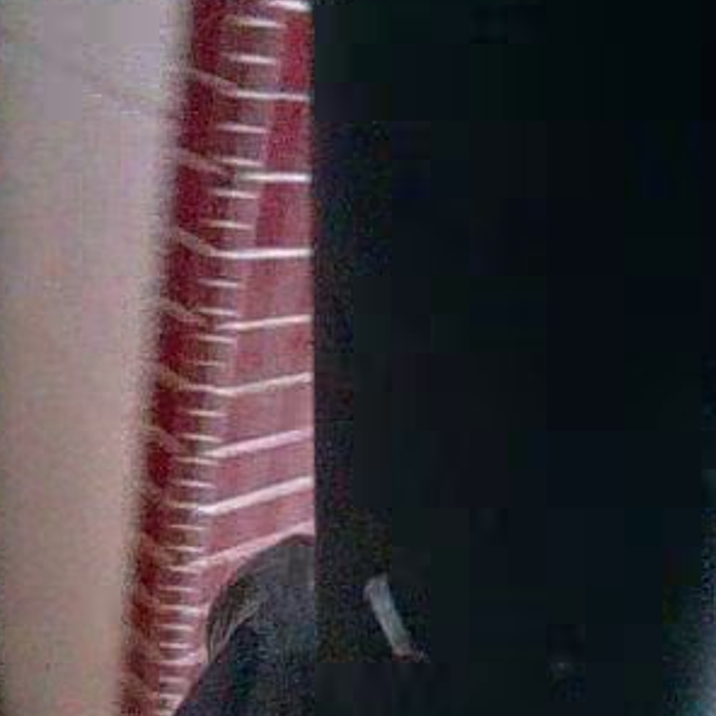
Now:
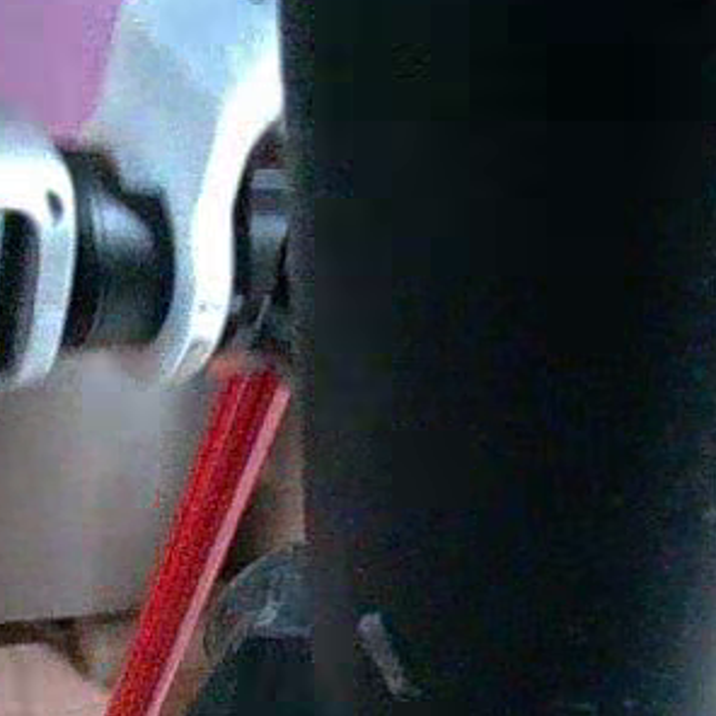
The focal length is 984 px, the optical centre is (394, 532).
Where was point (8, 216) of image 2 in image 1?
out of view
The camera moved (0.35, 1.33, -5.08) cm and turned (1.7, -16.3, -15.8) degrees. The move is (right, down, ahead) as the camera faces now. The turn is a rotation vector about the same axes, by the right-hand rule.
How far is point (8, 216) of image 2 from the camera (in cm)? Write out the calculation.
Same point in image 1: out of view, so can't triangulate
Depth ≈ 20.6 cm
